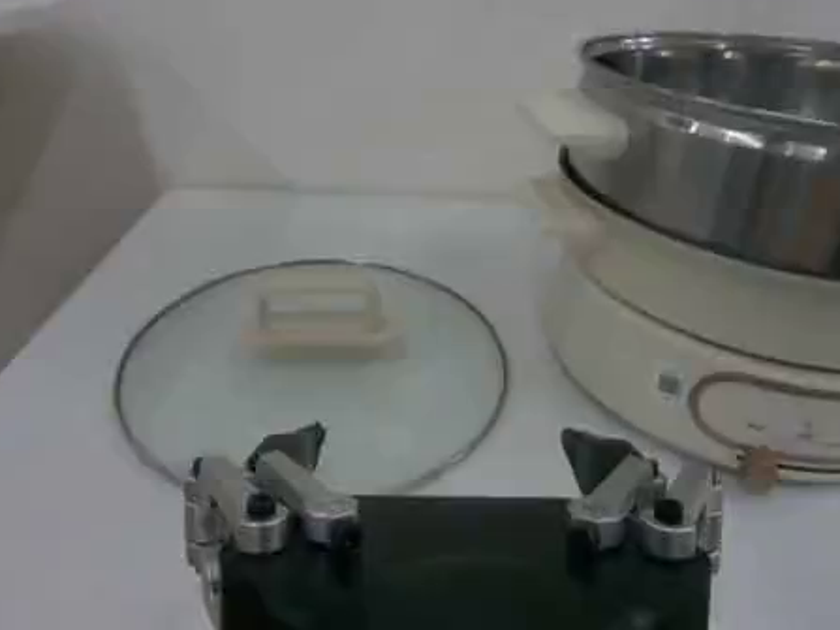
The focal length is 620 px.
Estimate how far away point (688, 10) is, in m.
0.64
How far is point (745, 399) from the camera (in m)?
0.36
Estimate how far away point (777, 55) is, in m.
0.48
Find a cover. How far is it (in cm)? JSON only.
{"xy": [311, 369], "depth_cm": 46.5}
